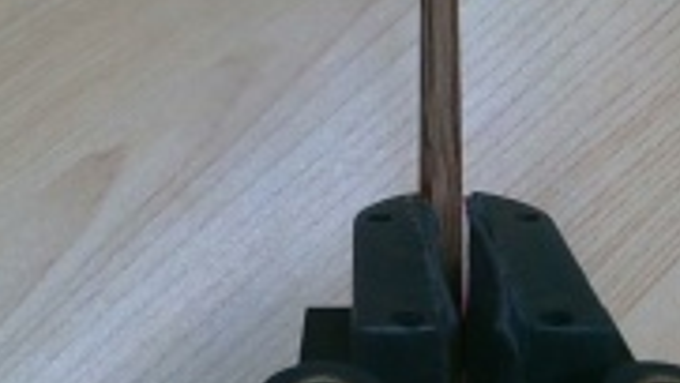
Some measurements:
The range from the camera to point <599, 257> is 0.158 meters.
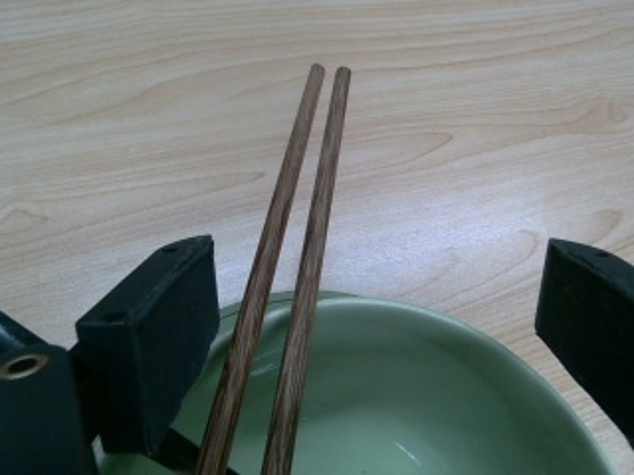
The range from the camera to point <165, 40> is 0.230 meters.
